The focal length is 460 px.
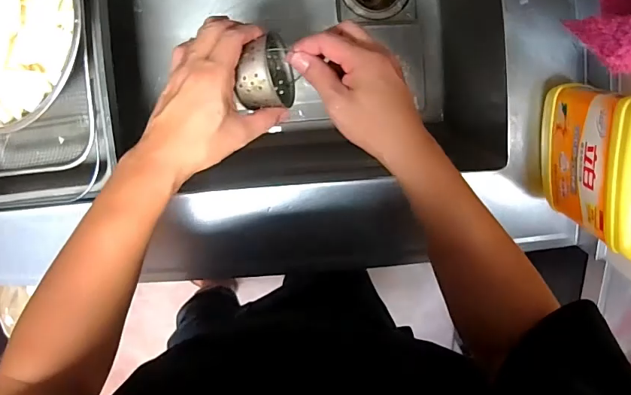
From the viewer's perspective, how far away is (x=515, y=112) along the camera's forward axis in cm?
49.6

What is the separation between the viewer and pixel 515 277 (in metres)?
0.37

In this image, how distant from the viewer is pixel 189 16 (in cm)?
63.6

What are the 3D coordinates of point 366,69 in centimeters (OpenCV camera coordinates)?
(4.3, -10.8, 38.1)

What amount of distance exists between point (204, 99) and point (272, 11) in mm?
339

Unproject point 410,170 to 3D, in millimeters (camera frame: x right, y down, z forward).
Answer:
(81, -23, 389)

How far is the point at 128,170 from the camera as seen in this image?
35.0cm

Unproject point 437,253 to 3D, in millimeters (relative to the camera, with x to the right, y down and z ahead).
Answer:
(111, 50, 410)

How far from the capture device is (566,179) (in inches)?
17.14

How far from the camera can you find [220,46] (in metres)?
0.38

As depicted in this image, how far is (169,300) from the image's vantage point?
1255 mm

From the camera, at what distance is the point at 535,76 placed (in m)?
0.48

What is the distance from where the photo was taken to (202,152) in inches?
14.87
